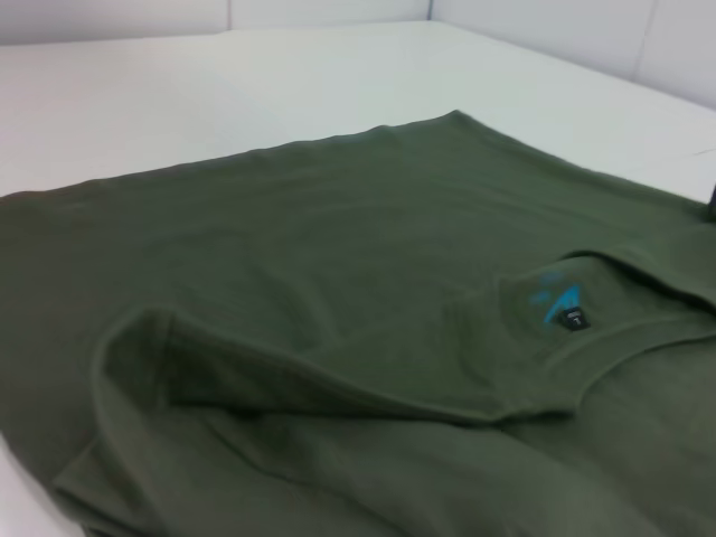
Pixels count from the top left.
### Of the two, the label at (557,304) and the point at (373,143), which one is farther back? Use a full sentence.
In this photo, of the label at (557,304) and the point at (373,143), the more distant one is the point at (373,143).

### From the camera, how far is the point at (62,477)? Use a full sentence.
By my estimate, the point at (62,477) is 10.1 inches from the camera.

### Find the depth of the point at (537,118). Use a full sentence.
The distance between the lens and the point at (537,118) is 28.6 inches.

### I want the depth gap: how far behind the point at (679,482) is the point at (528,319)? Use a full sentence.
The additional distance from the camera to the point at (528,319), beyond the point at (679,482), is 3.7 inches.

### What is the true 3D distance from the point at (62,477) to the point at (537,118)? Use a full sentence.
Going straight from the point at (62,477) to the point at (537,118) covers 24.0 inches.

